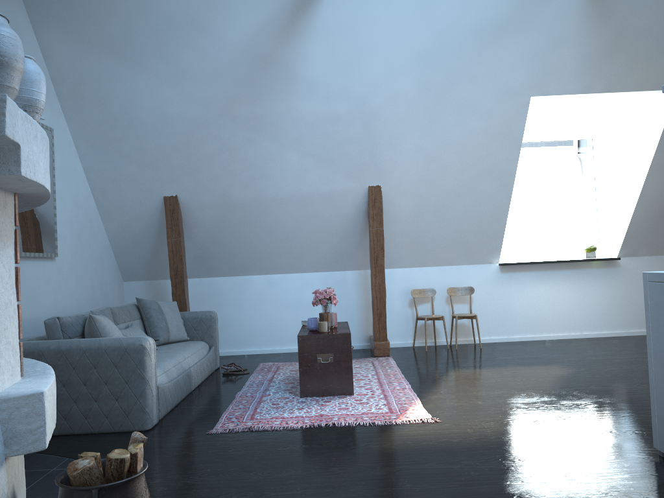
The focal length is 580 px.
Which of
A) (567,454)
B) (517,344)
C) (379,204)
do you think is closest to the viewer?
(567,454)

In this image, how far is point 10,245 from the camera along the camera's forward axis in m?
2.15

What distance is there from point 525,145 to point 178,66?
942 centimetres

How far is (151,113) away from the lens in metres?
5.62

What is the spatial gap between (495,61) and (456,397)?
10.3 feet

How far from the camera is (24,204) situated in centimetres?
256

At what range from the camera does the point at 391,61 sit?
5.37m

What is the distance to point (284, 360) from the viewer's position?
640cm

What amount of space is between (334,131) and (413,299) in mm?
2361

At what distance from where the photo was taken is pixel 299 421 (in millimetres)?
3842

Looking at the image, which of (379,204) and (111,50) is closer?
(111,50)

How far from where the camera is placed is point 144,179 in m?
6.09

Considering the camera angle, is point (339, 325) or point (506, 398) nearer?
point (506, 398)

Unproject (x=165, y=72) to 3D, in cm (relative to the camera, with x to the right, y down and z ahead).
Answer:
(-156, -164, 537)

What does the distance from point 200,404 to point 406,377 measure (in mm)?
1800

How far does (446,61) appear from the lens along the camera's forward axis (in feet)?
17.7

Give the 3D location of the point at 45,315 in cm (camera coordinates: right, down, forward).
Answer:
(-252, 59, 506)

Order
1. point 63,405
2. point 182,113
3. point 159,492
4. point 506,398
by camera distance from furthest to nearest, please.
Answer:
point 182,113 > point 506,398 > point 63,405 > point 159,492

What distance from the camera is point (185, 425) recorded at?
3.88 meters

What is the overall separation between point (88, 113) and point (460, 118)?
3.66 metres

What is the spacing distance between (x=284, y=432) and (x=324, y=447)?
420 mm

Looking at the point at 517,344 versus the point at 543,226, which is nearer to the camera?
the point at 517,344

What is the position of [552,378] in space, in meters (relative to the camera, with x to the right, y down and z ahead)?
(1.84, 1.08, 4.79)
